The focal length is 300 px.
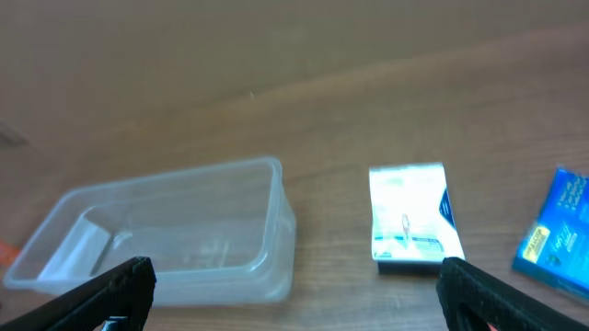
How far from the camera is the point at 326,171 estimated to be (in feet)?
1.41

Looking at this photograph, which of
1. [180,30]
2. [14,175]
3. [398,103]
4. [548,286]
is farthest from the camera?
[14,175]

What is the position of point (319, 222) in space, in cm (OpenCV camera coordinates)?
(3.5, 7.2, 37.4)

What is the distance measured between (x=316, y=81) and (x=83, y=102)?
565 mm

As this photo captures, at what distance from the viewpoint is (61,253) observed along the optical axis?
38.2 centimetres

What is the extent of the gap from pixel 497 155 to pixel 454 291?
1.138 ft

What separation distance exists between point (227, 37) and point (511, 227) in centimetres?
53.8

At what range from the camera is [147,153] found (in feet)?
2.01

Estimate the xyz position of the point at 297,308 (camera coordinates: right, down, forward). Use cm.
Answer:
(0.6, 15.1, 31.0)

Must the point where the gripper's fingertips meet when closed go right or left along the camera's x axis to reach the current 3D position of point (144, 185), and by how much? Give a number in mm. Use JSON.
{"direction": "left", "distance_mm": 189}

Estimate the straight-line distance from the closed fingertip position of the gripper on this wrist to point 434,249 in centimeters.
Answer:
22.6

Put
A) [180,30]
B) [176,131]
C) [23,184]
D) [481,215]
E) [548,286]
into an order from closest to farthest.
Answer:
[548,286]
[481,215]
[180,30]
[176,131]
[23,184]

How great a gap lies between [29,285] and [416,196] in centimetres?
43.2

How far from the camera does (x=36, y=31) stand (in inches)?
23.41

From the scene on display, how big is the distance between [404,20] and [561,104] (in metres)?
0.27

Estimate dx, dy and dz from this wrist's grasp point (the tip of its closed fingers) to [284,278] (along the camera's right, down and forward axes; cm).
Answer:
(-0.7, 8.5, 21.8)

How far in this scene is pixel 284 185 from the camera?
0.43 metres

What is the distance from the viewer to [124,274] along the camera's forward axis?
3.22 inches

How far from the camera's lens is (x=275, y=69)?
0.61m

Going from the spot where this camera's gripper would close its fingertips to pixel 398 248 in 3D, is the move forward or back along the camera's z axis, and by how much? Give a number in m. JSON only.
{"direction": "forward", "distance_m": 0.186}

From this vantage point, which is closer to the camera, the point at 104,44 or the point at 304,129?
the point at 304,129

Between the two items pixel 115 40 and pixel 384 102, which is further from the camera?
pixel 115 40

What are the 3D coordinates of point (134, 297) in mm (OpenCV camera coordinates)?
(-46, 39, 86)

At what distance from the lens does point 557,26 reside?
49.4cm

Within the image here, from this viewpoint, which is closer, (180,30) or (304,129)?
(304,129)

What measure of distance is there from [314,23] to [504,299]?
556 mm

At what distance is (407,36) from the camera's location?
21.32 inches
